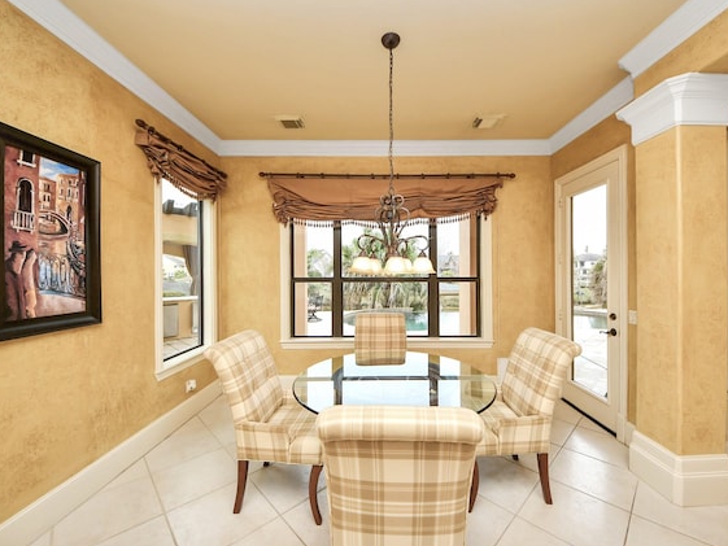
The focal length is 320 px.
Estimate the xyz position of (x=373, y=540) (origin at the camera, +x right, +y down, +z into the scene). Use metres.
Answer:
(0.03, 0.83, 1.01)

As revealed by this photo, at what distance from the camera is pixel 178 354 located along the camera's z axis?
3025 millimetres

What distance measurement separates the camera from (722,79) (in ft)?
5.54

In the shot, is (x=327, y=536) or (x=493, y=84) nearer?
(x=327, y=536)

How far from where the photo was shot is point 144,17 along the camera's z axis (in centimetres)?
187

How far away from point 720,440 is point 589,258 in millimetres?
1575

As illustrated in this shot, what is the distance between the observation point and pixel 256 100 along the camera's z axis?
8.96ft

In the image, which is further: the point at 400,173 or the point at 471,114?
the point at 400,173

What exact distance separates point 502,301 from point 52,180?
12.2 feet

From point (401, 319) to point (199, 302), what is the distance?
208cm

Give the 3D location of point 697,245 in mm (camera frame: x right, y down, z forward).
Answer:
(1875, -154, 1729)

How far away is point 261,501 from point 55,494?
1.06 meters

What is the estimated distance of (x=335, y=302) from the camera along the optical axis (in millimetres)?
3748

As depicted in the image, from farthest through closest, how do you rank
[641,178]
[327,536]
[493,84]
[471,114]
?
[471,114], [493,84], [641,178], [327,536]

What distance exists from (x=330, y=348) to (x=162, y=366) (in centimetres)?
158

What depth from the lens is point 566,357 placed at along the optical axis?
171 cm

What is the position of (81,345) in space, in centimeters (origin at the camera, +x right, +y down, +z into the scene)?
(-167, 43, 201)

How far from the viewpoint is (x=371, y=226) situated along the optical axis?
3554 mm

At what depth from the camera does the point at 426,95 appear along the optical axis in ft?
8.40

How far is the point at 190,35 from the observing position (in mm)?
1994

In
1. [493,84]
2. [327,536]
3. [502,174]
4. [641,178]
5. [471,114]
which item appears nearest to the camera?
[327,536]

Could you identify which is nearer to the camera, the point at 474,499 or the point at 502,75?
the point at 474,499

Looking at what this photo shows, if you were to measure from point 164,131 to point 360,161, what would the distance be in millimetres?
1804
